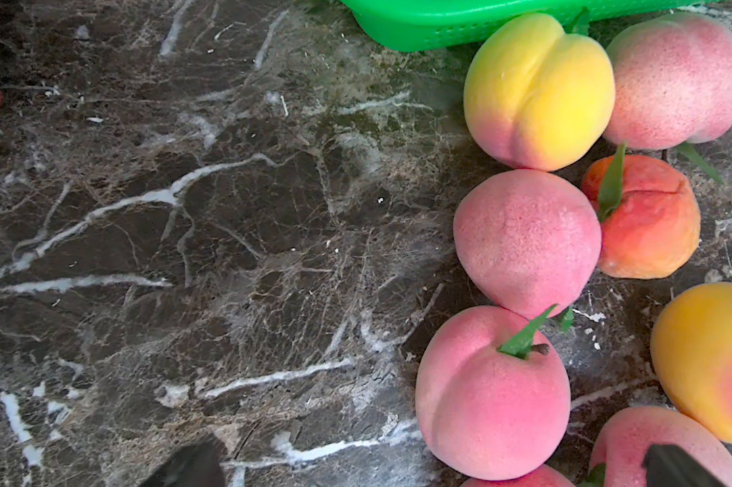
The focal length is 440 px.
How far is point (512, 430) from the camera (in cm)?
19.7
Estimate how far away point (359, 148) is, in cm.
27.8
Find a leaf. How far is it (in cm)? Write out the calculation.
Pixel: (612, 185)
Edges: (607, 218), (615, 151)
Size in pixels = √((615 - 607)² + (218 - 151)²) = 67 px
Physical size ≈ 3.5 cm
Distance = focal length · physical size / size in pixels = 440 · 3.5 / 67 = 23.0 cm
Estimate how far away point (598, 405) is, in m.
0.28
